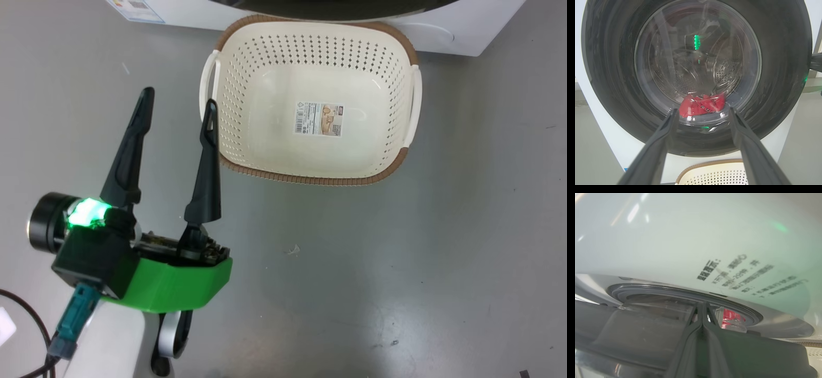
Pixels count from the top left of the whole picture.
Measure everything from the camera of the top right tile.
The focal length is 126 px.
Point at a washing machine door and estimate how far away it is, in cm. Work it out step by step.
Position in the image: (782, 76)
Edge pixels: (588, 78), (803, 78)
Size in pixels = 803 - 588 = 215 px
Actual size: about 46.8 cm
Depth = focal length * actual size / size in pixels = 126 * 46.8 / 215 = 27.4 cm
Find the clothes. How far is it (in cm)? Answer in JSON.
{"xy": [701, 105], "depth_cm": 41.7}
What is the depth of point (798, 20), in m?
0.232
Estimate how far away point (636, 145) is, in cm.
40.1
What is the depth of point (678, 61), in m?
0.349
